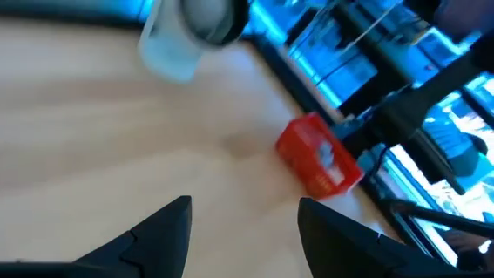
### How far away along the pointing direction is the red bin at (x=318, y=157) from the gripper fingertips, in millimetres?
~353 millimetres

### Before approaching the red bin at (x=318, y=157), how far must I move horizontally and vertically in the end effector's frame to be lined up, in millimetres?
right by 158 millimetres and down by 103 millimetres

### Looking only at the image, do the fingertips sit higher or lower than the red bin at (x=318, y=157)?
lower

